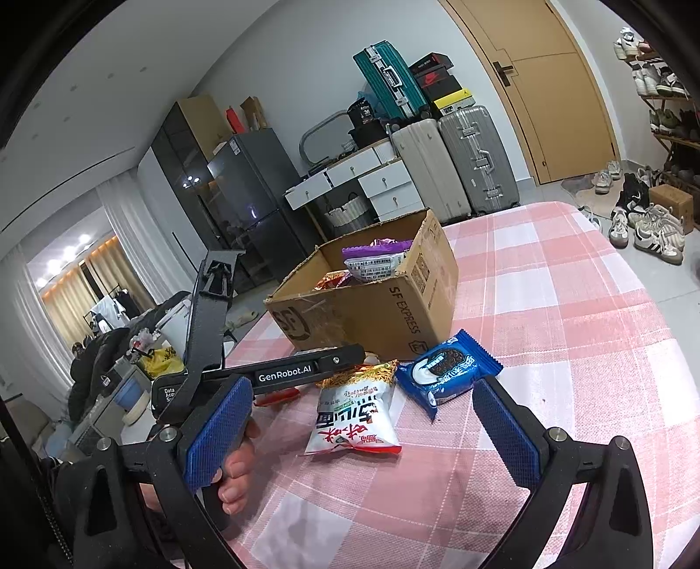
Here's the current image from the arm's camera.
Compare the depth of the spot at pixel (477, 521) and the noodle snack bag @ (357, 412). Which is farther? Tell me briefly.
=> The noodle snack bag @ (357, 412), by depth.
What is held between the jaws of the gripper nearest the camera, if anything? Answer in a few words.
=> Nothing, the jaws are open
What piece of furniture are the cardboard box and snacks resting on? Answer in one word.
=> Table
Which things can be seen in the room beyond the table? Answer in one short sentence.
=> There are suitcases, a white desk with drawers, a dark fridge, a wooden door, curtains and many shoes.
